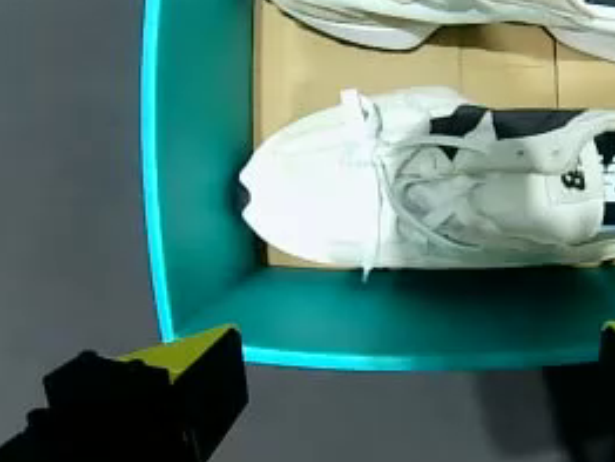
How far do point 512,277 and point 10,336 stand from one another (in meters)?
0.47

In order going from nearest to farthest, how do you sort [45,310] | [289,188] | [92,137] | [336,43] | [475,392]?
[289,188] → [336,43] → [475,392] → [92,137] → [45,310]

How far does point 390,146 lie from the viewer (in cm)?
24.9

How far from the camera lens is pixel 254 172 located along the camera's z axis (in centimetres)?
28.7

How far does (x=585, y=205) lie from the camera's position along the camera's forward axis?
0.724 feet

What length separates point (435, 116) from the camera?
0.26 metres

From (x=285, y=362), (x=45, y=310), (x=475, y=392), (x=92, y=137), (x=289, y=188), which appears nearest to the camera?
(x=285, y=362)

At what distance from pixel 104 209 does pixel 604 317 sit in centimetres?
36.2

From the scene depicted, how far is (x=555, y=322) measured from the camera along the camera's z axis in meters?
0.22

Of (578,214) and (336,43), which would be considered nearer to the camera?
(578,214)

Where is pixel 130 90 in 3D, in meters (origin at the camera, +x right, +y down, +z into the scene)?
(-0.143, -0.103, 0.364)

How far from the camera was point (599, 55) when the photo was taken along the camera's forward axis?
272 millimetres

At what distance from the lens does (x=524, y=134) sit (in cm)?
22.5

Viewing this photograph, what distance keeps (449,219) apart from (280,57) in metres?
0.17

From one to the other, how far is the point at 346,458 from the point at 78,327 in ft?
0.83

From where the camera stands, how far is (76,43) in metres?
0.37

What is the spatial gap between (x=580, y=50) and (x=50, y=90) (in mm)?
423

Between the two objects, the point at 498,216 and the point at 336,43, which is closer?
the point at 498,216

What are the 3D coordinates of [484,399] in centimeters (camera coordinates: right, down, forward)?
(12.7, 13.3, 34.8)

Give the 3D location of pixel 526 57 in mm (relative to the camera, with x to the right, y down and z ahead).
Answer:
(144, -115, 293)

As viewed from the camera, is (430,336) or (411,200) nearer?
(430,336)

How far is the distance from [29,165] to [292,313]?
0.30 metres

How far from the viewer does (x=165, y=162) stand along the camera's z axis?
0.738ft
